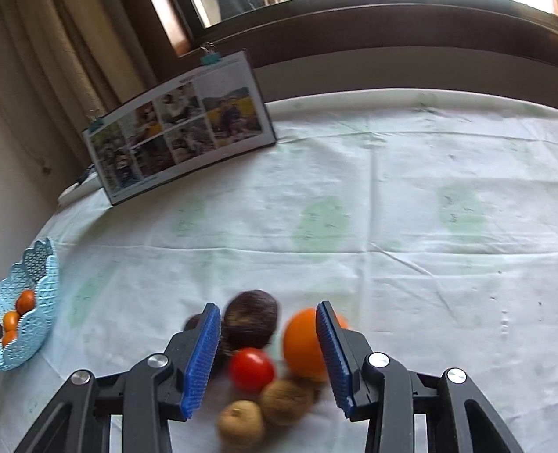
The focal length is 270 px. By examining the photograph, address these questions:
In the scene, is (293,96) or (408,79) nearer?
(408,79)

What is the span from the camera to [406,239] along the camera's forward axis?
0.186 m

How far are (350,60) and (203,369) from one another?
27.30 inches

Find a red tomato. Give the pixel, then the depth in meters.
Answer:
(251,369), 0.129 meters

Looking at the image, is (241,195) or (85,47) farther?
(85,47)

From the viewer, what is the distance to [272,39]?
579 mm

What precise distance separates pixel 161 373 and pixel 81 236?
41.5 centimetres

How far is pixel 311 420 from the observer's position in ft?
0.384

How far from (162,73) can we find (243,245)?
2.548ft

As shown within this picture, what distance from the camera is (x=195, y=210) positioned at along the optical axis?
296mm

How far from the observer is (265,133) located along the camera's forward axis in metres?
0.354

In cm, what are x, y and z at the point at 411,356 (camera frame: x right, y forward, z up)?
(7.6, 12.6, -7.2)

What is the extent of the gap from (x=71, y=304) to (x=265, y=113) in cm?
35.1

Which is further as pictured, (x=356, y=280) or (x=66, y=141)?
(x=66, y=141)

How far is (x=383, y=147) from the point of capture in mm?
280

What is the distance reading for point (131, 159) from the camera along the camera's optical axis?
1.189 ft

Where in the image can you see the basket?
[31,301]

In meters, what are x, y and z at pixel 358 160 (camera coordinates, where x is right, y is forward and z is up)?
(0.085, 0.275, 0.071)

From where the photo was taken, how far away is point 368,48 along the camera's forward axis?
1.739ft
